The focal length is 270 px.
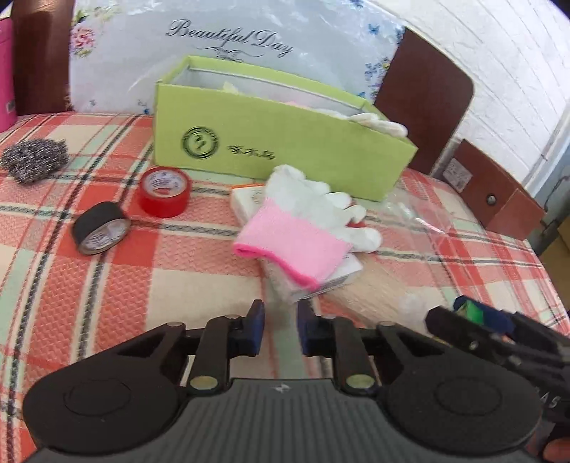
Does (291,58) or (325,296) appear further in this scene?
(291,58)

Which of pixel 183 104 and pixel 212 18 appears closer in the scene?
pixel 183 104

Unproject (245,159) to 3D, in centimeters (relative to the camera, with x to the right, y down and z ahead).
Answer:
(-3.5, -8.1, 25.2)

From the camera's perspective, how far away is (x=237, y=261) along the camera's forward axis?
19.8cm

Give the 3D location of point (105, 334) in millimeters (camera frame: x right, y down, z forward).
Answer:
(-107, 57, 128)

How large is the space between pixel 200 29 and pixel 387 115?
328 mm

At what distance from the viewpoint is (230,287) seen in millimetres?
181

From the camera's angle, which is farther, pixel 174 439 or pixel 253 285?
pixel 253 285

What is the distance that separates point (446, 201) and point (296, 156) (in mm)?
329

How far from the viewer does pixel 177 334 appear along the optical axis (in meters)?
0.09

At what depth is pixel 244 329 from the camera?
0.347 feet

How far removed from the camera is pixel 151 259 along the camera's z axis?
0.575ft

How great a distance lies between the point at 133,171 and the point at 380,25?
0.39 m

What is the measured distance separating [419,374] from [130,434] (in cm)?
6.9

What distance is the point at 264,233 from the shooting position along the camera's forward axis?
0.18 meters

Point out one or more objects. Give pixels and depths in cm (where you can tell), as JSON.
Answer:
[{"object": "red tape roll", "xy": [164, 192], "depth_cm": 19.8}, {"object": "open lime-green box", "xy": [278, 149], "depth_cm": 24.9}, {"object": "steel scourer", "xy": [34, 160]}, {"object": "black tape roll", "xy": [101, 233], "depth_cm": 15.4}]

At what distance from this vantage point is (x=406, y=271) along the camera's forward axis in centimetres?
25.7

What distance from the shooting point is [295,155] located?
0.26 m
